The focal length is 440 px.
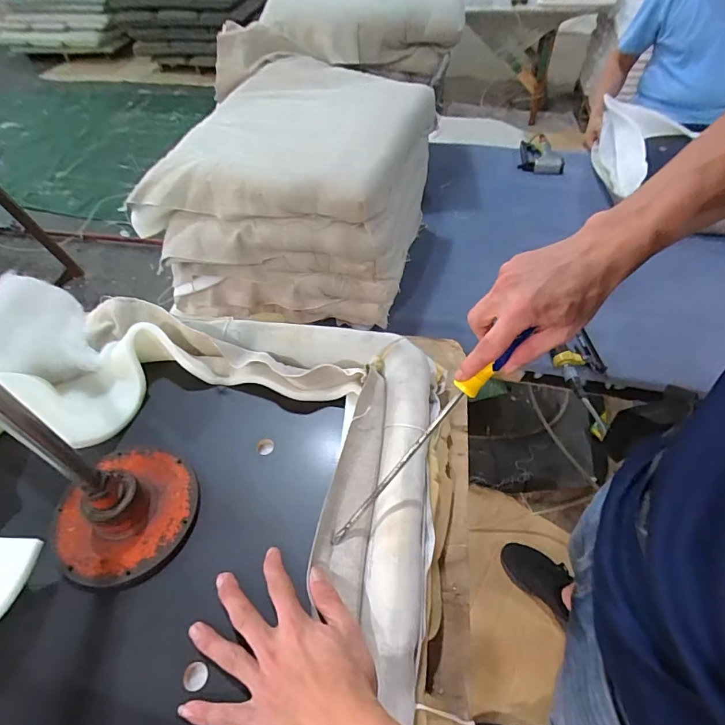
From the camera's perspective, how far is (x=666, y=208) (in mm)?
333

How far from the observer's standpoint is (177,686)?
378 mm

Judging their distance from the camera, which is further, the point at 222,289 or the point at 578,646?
the point at 222,289

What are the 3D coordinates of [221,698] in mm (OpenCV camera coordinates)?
(-117, 279, 369)

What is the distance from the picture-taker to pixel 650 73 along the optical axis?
1472 mm

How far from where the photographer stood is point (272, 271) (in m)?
0.939

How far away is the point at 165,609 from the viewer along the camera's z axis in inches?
16.39

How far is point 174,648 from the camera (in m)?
0.396

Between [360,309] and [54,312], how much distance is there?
595 millimetres

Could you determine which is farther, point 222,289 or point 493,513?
point 493,513

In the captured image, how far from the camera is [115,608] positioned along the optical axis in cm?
41.7

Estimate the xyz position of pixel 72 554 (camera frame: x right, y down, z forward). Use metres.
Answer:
(-0.285, 0.189, 0.436)

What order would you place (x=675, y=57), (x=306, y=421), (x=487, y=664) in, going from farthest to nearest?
(x=675, y=57) → (x=487, y=664) → (x=306, y=421)

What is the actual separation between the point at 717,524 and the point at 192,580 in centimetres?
42.5

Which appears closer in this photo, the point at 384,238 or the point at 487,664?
the point at 384,238

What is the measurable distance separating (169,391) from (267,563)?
0.266 m

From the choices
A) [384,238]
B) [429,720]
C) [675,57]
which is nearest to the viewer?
[429,720]

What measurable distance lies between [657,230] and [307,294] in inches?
28.45

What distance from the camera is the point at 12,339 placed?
518mm

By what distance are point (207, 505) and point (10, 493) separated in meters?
0.217

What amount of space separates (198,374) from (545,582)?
982 mm

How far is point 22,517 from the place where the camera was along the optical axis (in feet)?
1.520

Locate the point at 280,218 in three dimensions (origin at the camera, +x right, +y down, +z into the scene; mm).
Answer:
(-157, -274, 848)
